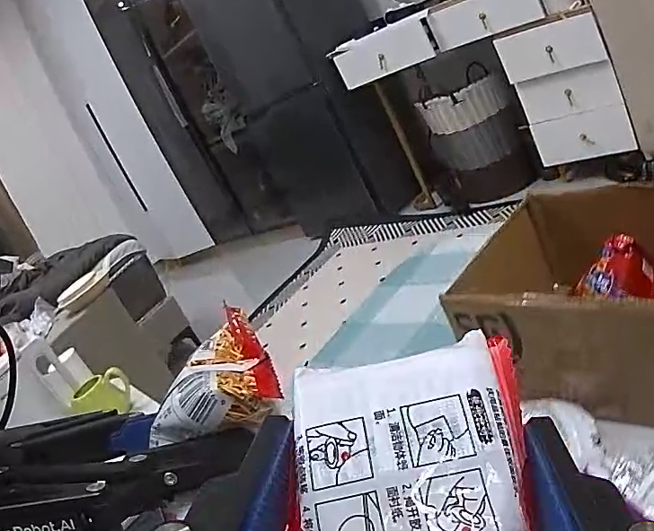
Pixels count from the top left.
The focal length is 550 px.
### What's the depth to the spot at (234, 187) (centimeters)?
295.5 centimeters

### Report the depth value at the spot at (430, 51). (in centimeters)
177.2 centimeters

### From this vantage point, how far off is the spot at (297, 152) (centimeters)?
241.7 centimeters

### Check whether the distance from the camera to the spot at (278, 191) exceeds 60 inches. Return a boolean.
true

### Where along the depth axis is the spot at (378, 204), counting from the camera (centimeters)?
230.1 centimeters

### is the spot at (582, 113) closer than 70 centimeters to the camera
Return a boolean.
false

